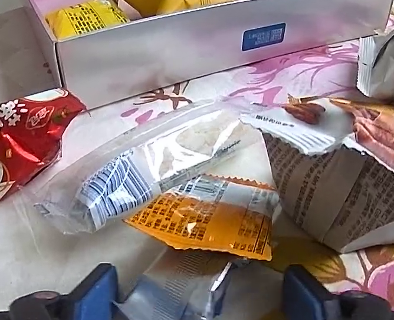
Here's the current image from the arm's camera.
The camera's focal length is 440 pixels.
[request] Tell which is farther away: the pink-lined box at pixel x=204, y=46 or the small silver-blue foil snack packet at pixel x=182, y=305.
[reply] pink-lined box
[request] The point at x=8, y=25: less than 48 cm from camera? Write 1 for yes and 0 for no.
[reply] 1
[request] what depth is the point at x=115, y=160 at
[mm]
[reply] 177
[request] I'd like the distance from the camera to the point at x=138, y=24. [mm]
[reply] 221
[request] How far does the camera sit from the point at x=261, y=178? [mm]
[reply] 204
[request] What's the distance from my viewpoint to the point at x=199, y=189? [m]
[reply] 0.171
